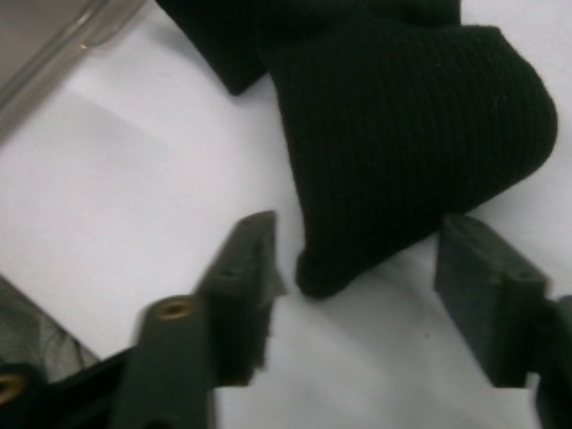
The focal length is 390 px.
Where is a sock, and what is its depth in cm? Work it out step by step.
Position in the image: (417, 108)
Edges: (288, 149), (552, 105)
Size in pixels = √((552 − 288)² + (149 − 105)²) = 268 px
Real size ≈ 6.4 cm
Depth = focal length × real size ÷ size in pixels = 390 × 6.4 ÷ 268 = 9.3 cm
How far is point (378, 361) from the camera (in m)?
0.115
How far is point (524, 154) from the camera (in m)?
0.109
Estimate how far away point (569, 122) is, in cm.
13.6
